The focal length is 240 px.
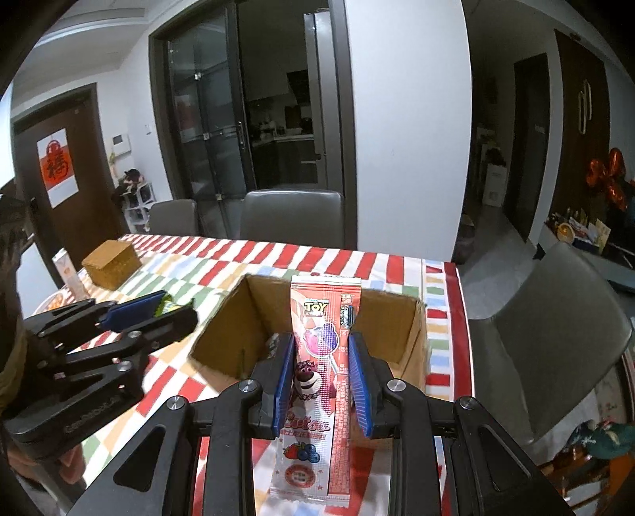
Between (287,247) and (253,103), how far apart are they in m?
3.65

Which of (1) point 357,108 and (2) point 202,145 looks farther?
(2) point 202,145

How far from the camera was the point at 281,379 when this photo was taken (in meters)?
0.08

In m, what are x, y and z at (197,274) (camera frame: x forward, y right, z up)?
(0.599, -0.331, -0.003)

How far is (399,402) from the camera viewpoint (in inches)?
2.71

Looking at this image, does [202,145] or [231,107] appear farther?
[202,145]

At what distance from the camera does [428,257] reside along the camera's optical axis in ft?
4.54

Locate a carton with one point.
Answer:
(70, 274)

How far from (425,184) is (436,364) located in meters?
1.06

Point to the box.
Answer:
(409, 341)

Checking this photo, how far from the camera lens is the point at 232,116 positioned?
130.8 centimetres

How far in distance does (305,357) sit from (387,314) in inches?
7.64

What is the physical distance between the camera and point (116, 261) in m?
0.57

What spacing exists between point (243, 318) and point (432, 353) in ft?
0.99

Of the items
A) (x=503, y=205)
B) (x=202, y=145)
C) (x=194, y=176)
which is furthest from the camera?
(x=503, y=205)

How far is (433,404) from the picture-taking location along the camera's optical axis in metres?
0.07

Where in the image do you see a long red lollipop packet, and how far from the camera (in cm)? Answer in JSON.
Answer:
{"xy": [322, 357], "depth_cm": 11.2}

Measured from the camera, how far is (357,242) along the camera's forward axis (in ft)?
4.87

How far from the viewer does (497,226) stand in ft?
7.25

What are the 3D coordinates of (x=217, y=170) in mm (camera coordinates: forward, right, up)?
(1615, -783, 780)
